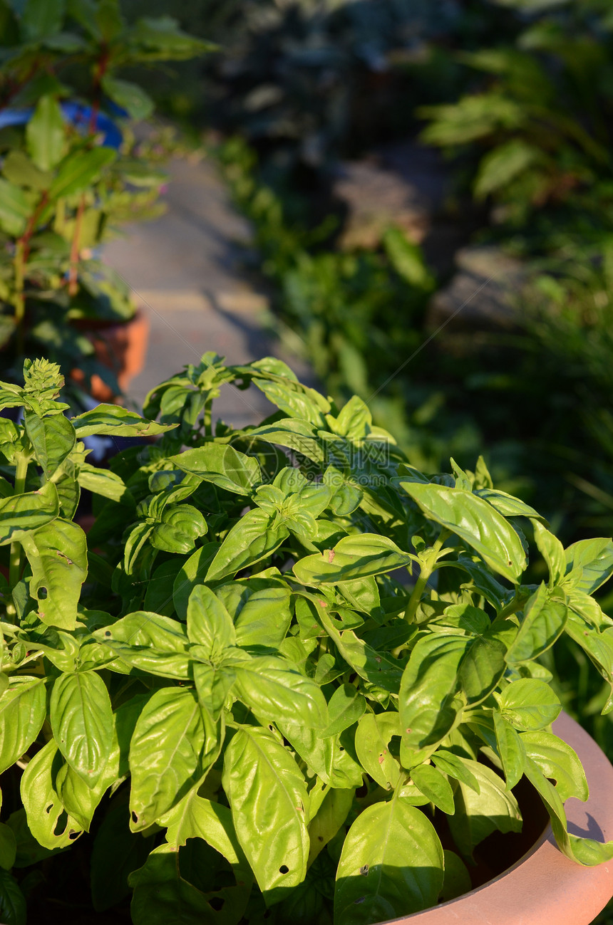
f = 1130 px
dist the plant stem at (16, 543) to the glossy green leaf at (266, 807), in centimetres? 18.2
